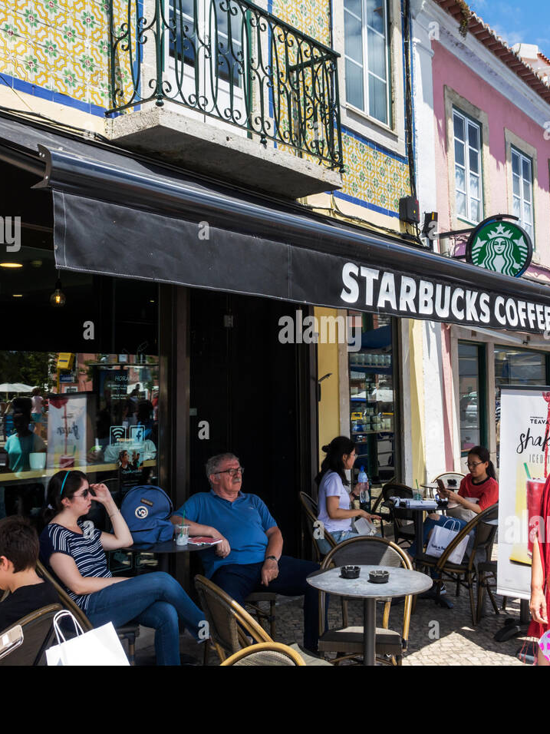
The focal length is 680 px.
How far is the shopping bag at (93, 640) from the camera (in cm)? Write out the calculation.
Edges: (45, 656), (127, 656)
Physical span ≈ 29.1 cm
Span in pixels = 127 − 45 = 82 px
Depth = focal length × physical span ÷ span in pixels = 680 × 29.1 ÷ 82 = 241.3 cm
